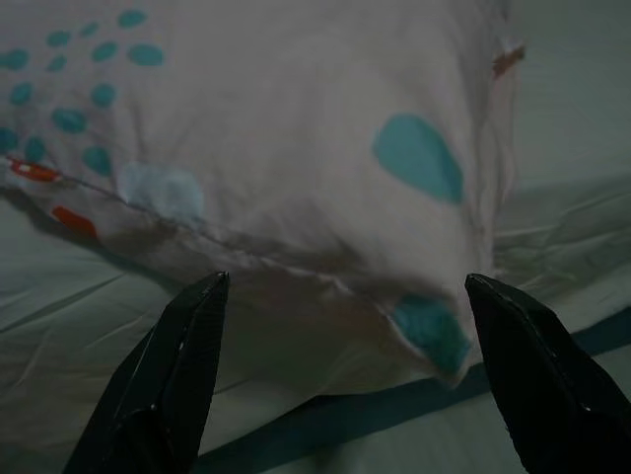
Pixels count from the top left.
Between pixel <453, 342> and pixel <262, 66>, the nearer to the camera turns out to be pixel <453, 342>.
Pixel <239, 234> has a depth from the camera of 175 mm.
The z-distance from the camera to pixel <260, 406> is 352 mm.
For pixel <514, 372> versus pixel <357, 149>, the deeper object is pixel <357, 149>.
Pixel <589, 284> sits 403 mm from the camera.
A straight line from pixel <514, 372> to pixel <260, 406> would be 304 mm long.
